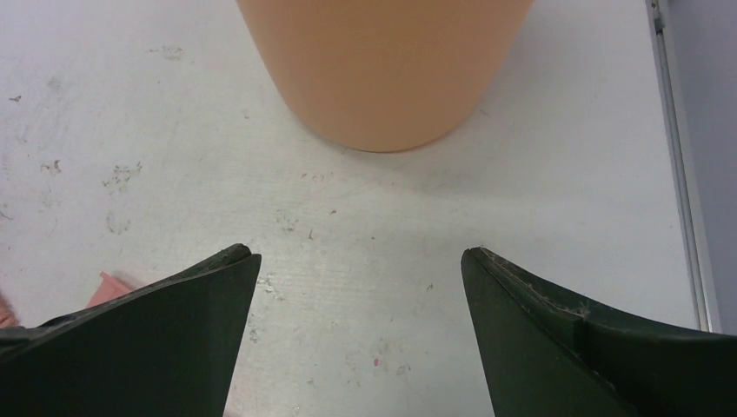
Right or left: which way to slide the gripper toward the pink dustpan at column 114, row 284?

left

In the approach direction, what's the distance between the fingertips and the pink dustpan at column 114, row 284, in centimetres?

about 7 cm

